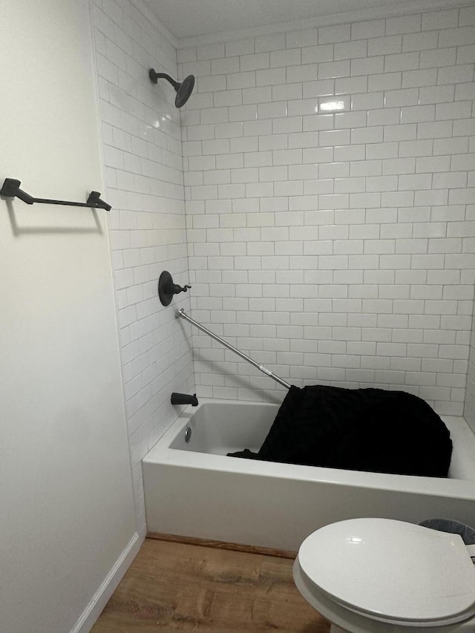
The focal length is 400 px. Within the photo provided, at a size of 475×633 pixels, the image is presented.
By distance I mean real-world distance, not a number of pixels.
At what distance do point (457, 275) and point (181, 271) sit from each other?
1.54 m

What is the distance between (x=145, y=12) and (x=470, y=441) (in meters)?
2.64

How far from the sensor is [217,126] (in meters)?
2.31

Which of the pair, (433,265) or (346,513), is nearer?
(346,513)

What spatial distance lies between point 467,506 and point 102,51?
7.73 ft

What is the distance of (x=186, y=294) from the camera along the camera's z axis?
2.47m

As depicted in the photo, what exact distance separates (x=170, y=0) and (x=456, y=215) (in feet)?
5.75

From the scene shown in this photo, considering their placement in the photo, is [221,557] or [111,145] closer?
[111,145]

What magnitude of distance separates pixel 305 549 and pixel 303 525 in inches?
23.4

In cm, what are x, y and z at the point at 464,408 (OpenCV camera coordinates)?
(128, 52, 226)

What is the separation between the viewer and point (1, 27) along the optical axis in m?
1.09

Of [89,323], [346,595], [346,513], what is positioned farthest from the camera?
[346,513]

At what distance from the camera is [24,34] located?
117cm

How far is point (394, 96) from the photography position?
2.06 meters

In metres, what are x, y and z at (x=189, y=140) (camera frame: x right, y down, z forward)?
(-0.28, -1.04, 2.36)

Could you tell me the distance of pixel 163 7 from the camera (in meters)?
1.91

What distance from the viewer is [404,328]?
2.27 m

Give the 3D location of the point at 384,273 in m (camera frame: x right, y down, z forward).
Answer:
(0.82, -0.24, 2.23)

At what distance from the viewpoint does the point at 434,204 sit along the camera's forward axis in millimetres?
2104

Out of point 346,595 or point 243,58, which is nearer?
point 346,595

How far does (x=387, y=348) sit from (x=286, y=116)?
143 cm

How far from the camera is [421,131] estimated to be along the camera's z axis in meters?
2.06

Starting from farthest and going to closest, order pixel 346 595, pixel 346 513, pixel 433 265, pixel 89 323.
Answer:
pixel 433 265, pixel 346 513, pixel 89 323, pixel 346 595
